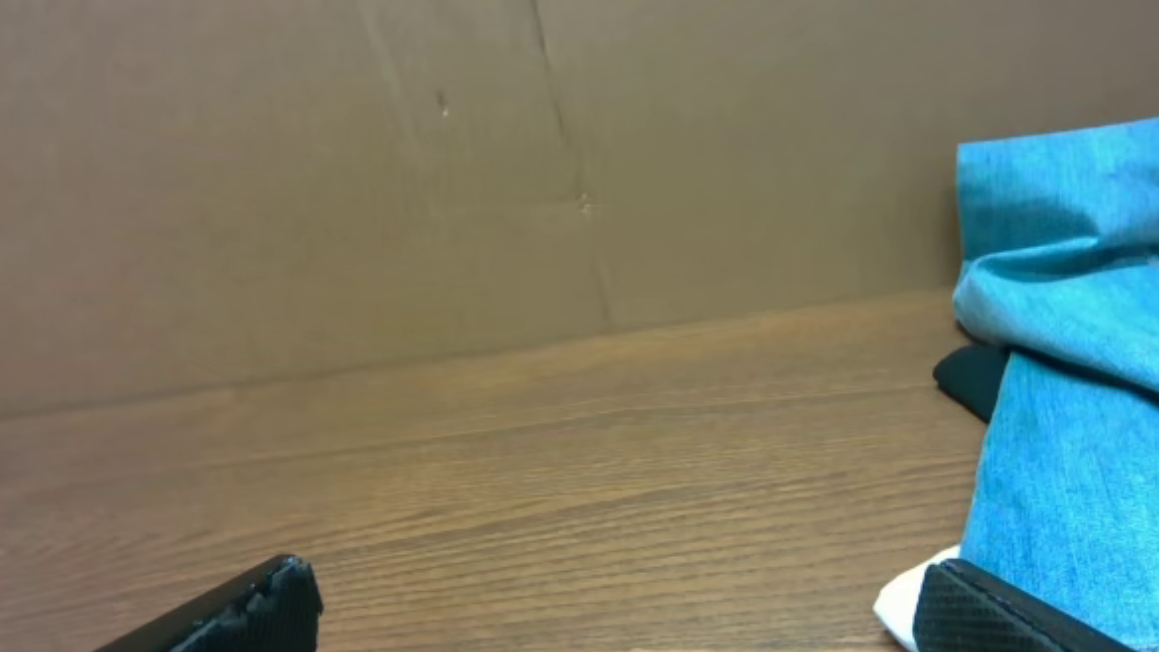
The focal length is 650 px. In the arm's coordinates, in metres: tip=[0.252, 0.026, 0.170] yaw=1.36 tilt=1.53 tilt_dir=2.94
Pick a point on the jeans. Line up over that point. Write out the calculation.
Jeans: at (1114, 505)
Where the gripper would land: below the image
Gap right in the image ≈ 0.198 m
Gap up in the image ≈ 0.164 m
Image right, in the arm's axes = (cos(yaw), sin(yaw)) = (cos(1.36), sin(1.36)) = (0.209, 0.978)
Image up, in the arm's axes = (-sin(yaw), cos(yaw)) = (-0.978, 0.209)
Move = gap right × image right + gap up × image up = 0.198 × (0.209, 0.978) + 0.164 × (-0.978, 0.209) = (-0.119, 0.228) m
Target = tip + move = (0.252, 0.026) + (-0.119, 0.228) = (0.133, 0.254) m
Distance to move = √((-0.119)² + 0.228²) = 0.257 m
Already lined up (within 0.02 m)? 0.257 ≥ 0.02, so no
